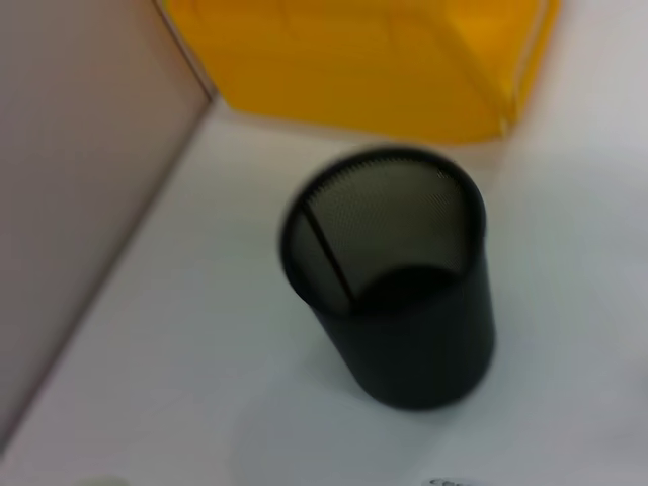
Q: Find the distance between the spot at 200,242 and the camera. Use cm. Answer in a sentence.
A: I'd estimate 40.6cm.
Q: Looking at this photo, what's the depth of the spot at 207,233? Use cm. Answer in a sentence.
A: That's 40.9cm.
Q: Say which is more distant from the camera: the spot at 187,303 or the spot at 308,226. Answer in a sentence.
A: The spot at 187,303 is farther.
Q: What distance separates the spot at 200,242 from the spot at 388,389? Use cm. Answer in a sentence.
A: I get 17.4cm.
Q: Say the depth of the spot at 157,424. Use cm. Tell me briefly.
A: Estimated at 34.6cm.
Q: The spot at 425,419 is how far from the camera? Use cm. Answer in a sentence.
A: That's 30.5cm.
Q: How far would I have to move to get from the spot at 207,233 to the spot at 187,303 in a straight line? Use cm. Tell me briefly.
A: approx 5.1cm
